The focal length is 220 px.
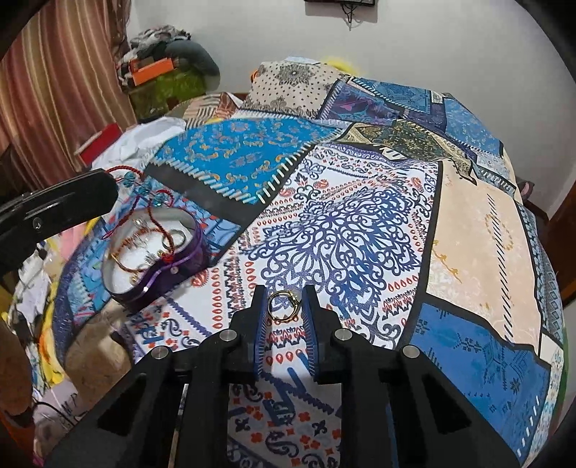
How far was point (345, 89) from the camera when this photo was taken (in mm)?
470

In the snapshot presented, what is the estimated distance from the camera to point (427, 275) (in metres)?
0.12

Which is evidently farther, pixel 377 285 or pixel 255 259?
pixel 255 259

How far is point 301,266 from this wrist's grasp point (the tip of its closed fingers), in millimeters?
23

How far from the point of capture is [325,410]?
7.8 centimetres

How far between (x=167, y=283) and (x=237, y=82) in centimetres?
168.4

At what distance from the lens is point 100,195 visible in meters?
0.07

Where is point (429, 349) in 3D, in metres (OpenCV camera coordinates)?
(0.083, 0.062, 0.092)

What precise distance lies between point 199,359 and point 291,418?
51mm

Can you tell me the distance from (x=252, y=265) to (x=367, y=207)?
9.4cm

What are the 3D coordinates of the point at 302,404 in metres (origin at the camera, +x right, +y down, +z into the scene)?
(0.010, 0.076, 0.081)

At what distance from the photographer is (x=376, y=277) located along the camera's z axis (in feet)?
0.41

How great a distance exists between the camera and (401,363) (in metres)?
0.06

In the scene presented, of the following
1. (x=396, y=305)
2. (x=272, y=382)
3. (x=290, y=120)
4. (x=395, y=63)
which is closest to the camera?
(x=272, y=382)

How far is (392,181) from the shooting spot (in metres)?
0.18

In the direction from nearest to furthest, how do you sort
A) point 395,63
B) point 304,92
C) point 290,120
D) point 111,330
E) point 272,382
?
point 272,382 → point 111,330 → point 290,120 → point 304,92 → point 395,63

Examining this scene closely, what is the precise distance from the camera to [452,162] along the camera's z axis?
0.22 m

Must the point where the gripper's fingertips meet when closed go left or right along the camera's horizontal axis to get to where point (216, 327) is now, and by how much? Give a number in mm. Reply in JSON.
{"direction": "left", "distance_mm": 37}

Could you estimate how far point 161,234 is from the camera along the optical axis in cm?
18.1

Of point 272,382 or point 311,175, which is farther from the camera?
point 311,175

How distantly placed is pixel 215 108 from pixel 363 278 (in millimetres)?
1005

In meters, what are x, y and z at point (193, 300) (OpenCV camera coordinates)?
(-0.054, 0.039, 0.128)

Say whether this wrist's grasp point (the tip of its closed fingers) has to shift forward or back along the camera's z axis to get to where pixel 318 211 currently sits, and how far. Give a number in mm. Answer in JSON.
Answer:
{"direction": "forward", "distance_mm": 77}

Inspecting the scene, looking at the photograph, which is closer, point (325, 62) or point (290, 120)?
point (290, 120)

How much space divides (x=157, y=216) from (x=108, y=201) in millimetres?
127

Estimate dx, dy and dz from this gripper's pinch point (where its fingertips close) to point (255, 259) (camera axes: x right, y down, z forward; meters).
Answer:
(-0.018, -0.023, 0.014)

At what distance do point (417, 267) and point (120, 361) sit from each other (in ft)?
0.69
